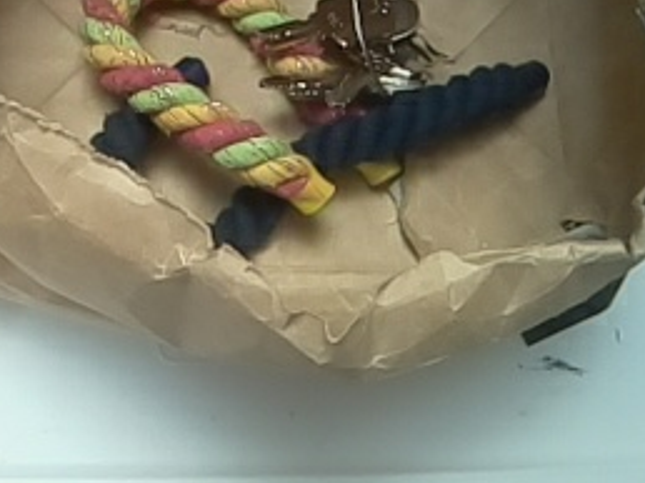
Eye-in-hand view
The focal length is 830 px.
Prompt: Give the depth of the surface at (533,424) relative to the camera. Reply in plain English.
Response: I'd say 29.8cm.

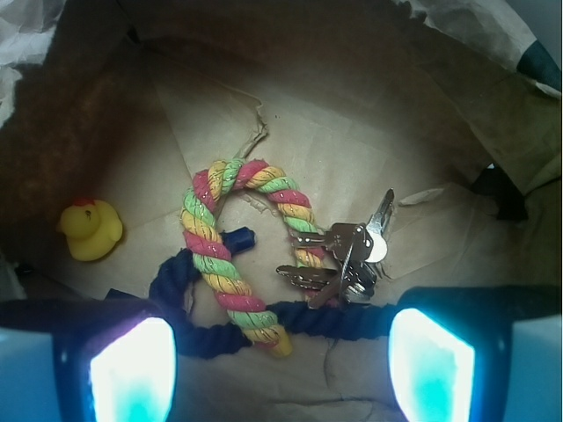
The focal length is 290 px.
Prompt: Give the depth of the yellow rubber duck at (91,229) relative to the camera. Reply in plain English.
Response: I'd say 14.7cm.

